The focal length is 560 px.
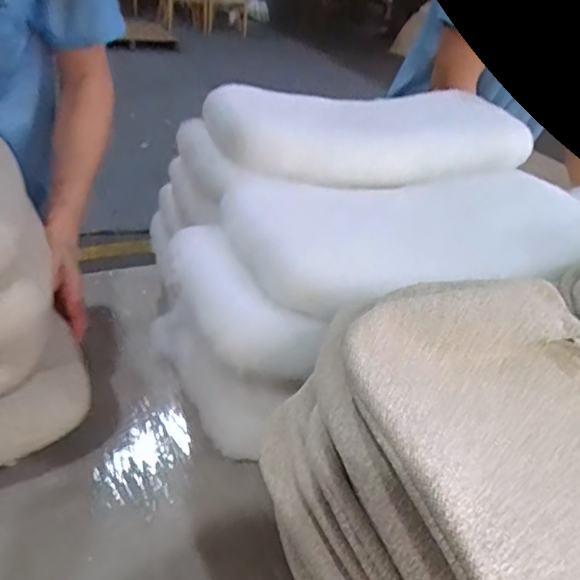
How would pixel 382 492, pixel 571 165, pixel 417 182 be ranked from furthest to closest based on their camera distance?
pixel 571 165 → pixel 417 182 → pixel 382 492

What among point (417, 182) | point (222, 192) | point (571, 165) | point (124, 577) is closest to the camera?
point (124, 577)

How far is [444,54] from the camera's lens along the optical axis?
37.84 inches

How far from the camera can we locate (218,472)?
2.155ft

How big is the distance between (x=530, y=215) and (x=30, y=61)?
68.2 centimetres

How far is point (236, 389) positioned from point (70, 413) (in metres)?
0.18

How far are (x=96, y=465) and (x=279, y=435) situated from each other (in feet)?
0.87

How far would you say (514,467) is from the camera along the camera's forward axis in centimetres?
36.9

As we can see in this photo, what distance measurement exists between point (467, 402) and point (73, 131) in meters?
0.64

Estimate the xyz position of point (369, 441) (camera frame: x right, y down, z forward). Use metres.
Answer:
(0.050, 0.096, 0.359)

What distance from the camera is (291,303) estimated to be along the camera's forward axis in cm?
54.0

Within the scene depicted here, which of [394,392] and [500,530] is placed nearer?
[500,530]

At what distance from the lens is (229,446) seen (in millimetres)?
628

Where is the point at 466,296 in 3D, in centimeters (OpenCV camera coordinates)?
(14.0, 0.5, 44.8)

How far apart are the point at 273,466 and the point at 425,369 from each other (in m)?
0.14

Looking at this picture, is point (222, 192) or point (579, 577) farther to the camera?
point (222, 192)

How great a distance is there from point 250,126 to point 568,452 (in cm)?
49.0

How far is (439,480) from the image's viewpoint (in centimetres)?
30.6

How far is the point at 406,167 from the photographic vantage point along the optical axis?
2.495 ft

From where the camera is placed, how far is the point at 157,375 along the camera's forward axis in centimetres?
77.4

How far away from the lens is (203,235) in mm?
610

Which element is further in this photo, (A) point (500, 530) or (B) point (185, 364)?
(B) point (185, 364)

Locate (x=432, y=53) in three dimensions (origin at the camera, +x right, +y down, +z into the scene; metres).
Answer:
(0.263, -0.438, 1.044)
